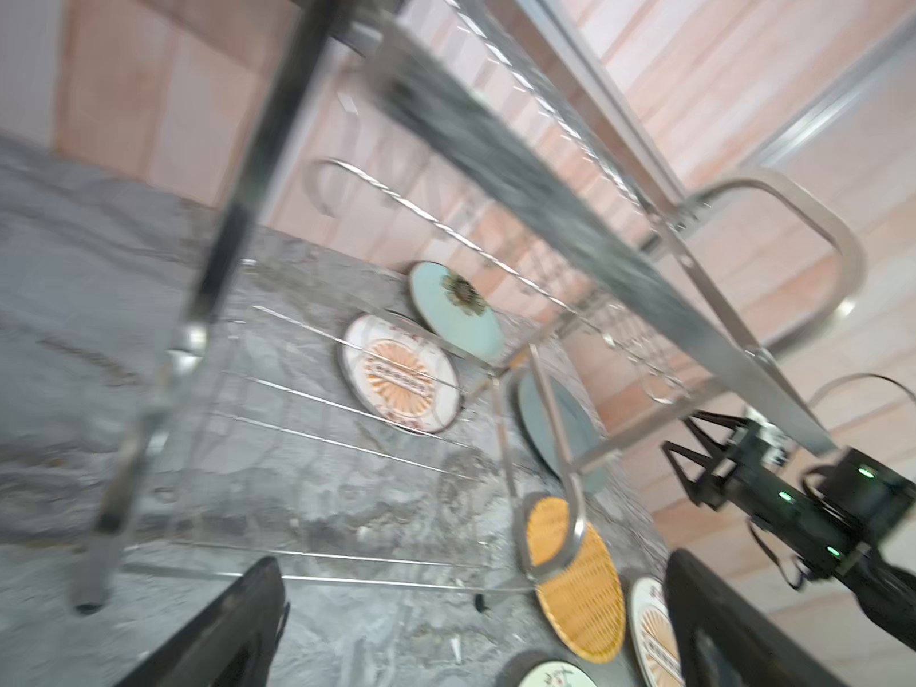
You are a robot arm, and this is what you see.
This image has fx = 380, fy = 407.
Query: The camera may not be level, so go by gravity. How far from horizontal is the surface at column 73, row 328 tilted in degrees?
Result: 0
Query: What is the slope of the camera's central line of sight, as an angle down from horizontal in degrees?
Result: 32
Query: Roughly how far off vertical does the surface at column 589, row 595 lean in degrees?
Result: 84
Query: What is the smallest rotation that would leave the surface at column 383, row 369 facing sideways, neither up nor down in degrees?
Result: 89
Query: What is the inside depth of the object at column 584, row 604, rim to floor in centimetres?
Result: 1.2
